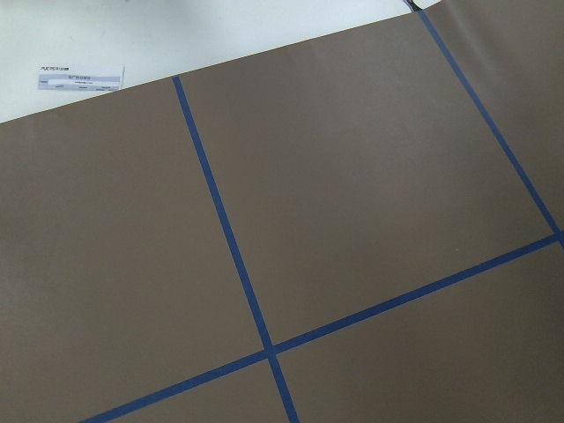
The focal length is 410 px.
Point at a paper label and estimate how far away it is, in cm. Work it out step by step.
Location: (86, 78)
Opposite edges: (39, 77), (122, 78)
Apparent size = √((122 - 39)² + (78 - 77)²) = 83 px
Actual size ≈ 13.9 cm
Distance = focal length · actual size / apparent size = 410 · 13.9 / 83 = 68.7 cm
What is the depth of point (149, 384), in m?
0.45
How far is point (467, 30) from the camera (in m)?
0.64
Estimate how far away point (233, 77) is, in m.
0.59
